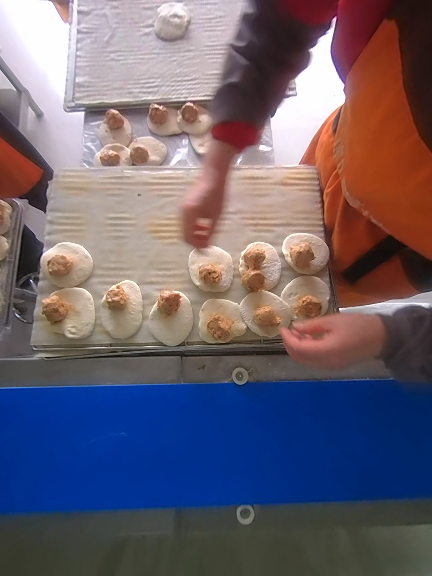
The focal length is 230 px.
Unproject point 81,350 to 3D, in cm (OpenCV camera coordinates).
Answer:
(-25.9, 12.1, 44.1)

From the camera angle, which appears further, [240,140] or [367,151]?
[240,140]

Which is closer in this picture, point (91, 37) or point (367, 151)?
point (367, 151)

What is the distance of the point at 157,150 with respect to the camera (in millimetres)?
584

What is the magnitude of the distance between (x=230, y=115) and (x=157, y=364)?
443 millimetres

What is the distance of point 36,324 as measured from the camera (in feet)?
1.470

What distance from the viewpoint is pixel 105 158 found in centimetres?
54.6

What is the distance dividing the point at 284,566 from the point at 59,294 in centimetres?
171.2

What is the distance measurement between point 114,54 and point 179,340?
0.799 m

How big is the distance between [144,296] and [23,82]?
193.5cm

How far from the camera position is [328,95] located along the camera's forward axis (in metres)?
1.596

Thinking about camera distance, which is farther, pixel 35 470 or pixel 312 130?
pixel 312 130

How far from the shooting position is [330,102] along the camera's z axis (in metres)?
1.614

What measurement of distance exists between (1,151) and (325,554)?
220.4 cm

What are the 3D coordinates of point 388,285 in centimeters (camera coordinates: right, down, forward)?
(33.0, -0.5, 43.7)

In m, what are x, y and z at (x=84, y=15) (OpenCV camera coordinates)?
(-0.375, -0.777, 0.653)

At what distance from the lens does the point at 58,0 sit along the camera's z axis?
2.308 feet

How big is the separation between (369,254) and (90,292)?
1.780 ft

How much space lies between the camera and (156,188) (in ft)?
1.671

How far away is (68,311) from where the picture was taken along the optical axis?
445mm

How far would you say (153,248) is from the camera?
48.3 centimetres

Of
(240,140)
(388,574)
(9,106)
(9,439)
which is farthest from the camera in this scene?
(9,106)

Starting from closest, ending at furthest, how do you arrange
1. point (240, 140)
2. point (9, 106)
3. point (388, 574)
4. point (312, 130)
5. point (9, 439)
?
point (240, 140) < point (9, 439) < point (388, 574) < point (9, 106) < point (312, 130)
